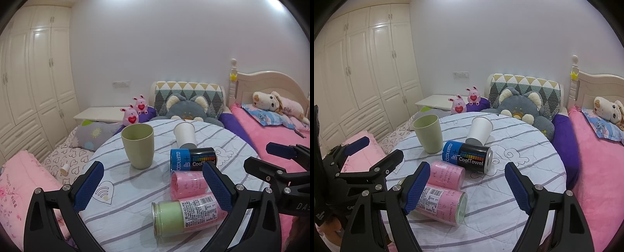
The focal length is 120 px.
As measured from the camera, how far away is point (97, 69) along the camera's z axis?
1.358m

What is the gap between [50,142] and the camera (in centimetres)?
126.7

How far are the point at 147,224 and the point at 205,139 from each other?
0.328m

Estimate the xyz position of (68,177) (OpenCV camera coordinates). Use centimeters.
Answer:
(-67.9, 40.7, 72.5)

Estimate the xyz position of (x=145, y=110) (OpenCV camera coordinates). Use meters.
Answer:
(-0.059, -0.138, 1.000)

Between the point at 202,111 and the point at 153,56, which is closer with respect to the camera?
the point at 202,111

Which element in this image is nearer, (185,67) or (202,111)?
(202,111)

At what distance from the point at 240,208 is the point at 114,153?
14.28 inches

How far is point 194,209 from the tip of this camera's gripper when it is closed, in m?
0.104

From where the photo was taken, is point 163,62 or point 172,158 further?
point 163,62

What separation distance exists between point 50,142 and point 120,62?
1.500m

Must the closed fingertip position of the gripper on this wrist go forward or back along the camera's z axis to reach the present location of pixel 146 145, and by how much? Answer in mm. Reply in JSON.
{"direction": "forward", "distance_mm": 130}

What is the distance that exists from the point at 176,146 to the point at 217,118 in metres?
0.795

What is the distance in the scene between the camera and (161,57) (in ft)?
3.591

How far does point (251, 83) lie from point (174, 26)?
983 mm

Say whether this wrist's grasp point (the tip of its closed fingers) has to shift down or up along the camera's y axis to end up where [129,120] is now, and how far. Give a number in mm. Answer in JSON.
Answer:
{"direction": "up", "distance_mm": 83}

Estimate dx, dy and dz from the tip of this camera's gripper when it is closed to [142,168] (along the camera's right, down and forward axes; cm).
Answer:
(-2.6, 7.2, 16.5)

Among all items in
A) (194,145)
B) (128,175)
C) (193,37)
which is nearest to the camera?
(128,175)

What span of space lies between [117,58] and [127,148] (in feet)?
4.411

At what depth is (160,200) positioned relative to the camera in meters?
0.215

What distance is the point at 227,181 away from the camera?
70 millimetres

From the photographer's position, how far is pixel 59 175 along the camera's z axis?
72.5 centimetres

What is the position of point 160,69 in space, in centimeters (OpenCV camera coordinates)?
(8.3, -61.1, 116.9)

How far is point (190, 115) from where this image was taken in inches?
36.39

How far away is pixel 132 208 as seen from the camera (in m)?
0.197

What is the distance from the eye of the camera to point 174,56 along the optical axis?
1050mm

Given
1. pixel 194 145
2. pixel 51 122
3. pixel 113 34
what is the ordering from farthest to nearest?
pixel 51 122 > pixel 113 34 > pixel 194 145
